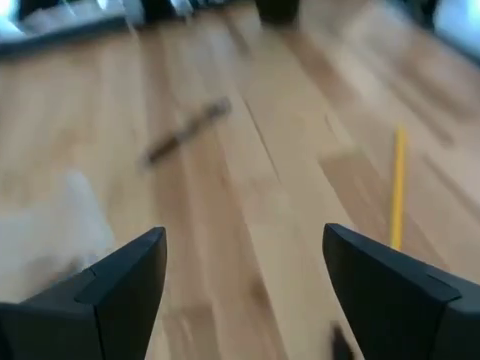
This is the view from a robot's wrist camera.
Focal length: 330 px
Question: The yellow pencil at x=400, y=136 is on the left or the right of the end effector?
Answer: right

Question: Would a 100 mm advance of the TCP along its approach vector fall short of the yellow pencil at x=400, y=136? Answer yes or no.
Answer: Yes

